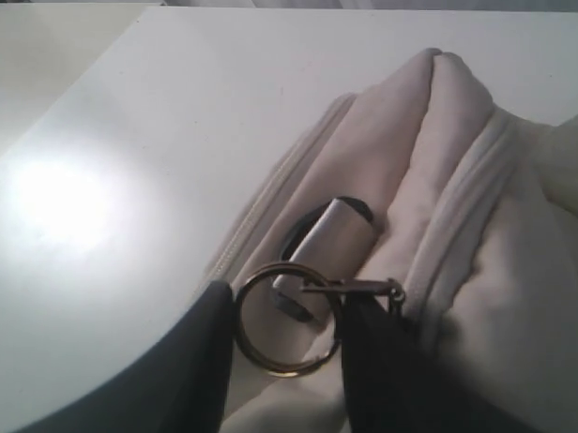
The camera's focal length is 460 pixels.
does point 109,122 sit closer to the lens than point 152,26 does
(Y/N)
=> Y.
So how far away from us is point 224,107 in this picture?
=> Approximately 23 inches.
checking depth order, point 293,23 or point 329,93 nearer the camera?
=> Point 329,93.
Checking: how far is point 45,80 from my camera right now?
=> Approximately 35 inches.
Give the depth of point 565,38 relative to the camera.
=> Approximately 16 inches.
